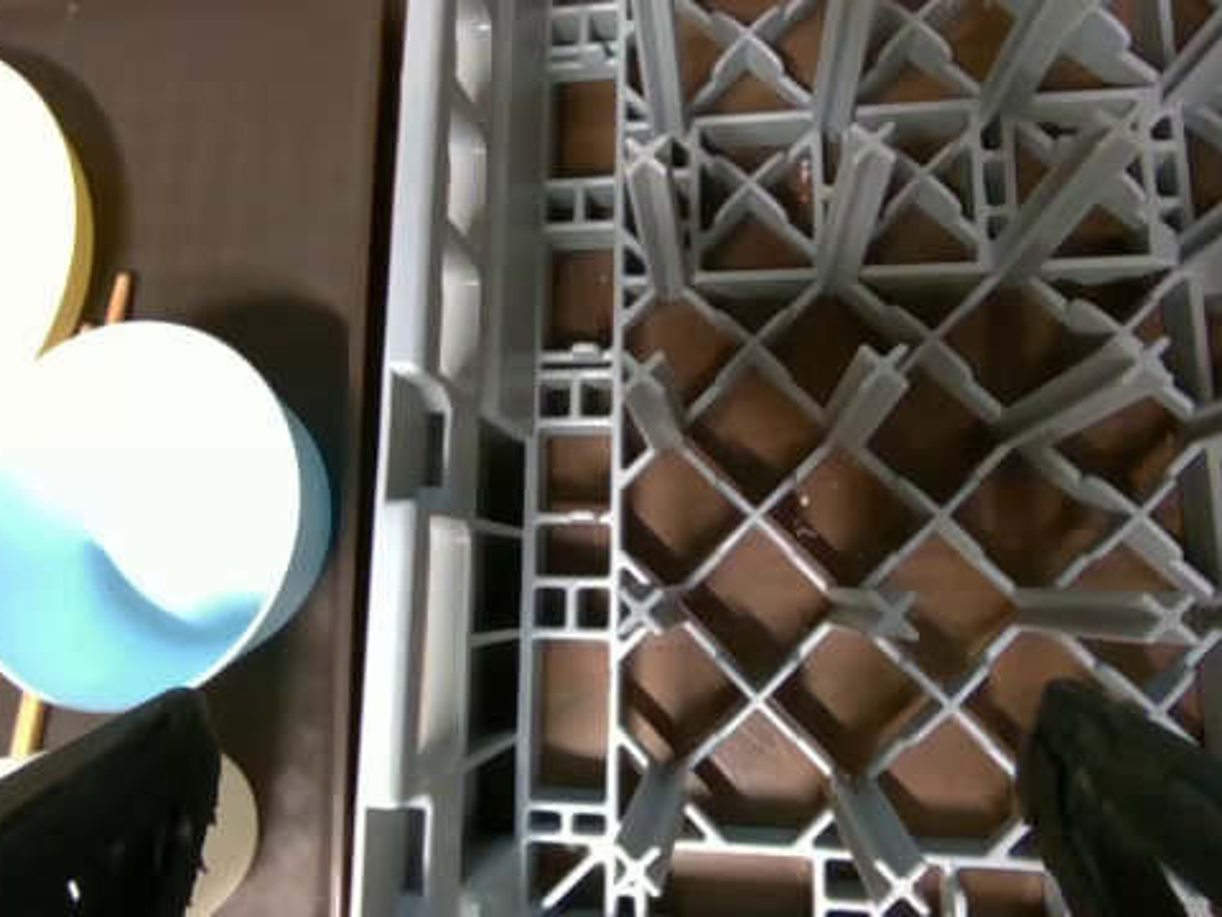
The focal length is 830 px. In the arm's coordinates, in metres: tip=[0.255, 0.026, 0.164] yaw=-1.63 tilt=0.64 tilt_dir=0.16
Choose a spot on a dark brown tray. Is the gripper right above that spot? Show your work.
Dark brown tray: at (210, 92)
Spot straight below the gripper: (693, 669)
Gap right in the picture: about -0.187 m
Gap up in the picture: about 0.217 m
Picture right, in the arm's axes = (cos(yaw), sin(yaw)) = (cos(-1.63), sin(-1.63)) = (-0.059, -0.998)
Picture up, in the arm's axes = (-sin(yaw), cos(yaw)) = (0.998, -0.059)
Move = gap right * picture right + gap up * picture up = -0.187 * (-0.059, -0.998) + 0.217 * (0.998, -0.059) = (0.228, 0.174) m
New position = tip + move = (0.255, 0.026) + (0.228, 0.174) = (0.483, 0.200) m
Distance to move = sqrt(0.228^2 + 0.174^2) = 0.287 m
Lined up (within 0.02 m)? 0.287 >= 0.02, so no
